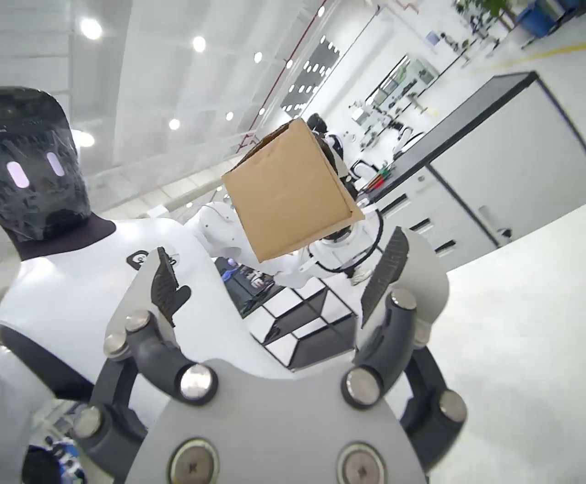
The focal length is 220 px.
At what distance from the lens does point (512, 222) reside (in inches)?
29.00

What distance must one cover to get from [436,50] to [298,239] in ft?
23.12

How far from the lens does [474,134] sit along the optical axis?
0.67 metres

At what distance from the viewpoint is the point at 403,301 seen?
0.08 m

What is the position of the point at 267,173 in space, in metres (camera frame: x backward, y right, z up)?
(-0.162, -0.015, 0.046)

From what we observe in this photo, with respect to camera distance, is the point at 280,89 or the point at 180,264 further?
the point at 280,89

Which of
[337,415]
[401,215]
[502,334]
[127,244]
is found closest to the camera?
[337,415]

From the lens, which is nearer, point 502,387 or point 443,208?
point 502,387

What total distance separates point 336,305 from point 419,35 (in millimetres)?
6398

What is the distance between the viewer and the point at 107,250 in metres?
0.30

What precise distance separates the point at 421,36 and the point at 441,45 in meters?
0.49

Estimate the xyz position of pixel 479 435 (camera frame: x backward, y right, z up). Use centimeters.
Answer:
(-30.0, 29.0, -29.7)

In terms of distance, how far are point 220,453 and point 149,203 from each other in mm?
5528

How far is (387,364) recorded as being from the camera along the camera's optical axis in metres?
0.07

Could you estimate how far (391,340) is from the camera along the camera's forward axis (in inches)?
2.72

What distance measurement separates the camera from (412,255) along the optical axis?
0.285 ft

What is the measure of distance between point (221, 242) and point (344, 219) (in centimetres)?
41.4

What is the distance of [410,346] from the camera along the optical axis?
0.07 meters

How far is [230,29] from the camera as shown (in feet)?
14.20

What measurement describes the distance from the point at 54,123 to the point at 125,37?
4.58 meters

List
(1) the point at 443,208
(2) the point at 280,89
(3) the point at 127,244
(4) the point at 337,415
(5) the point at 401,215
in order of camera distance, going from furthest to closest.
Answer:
(2) the point at 280,89 → (5) the point at 401,215 → (1) the point at 443,208 → (3) the point at 127,244 → (4) the point at 337,415

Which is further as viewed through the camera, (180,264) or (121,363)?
(180,264)

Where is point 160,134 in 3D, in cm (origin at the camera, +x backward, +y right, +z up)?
(-451.6, -266.3, 214.1)
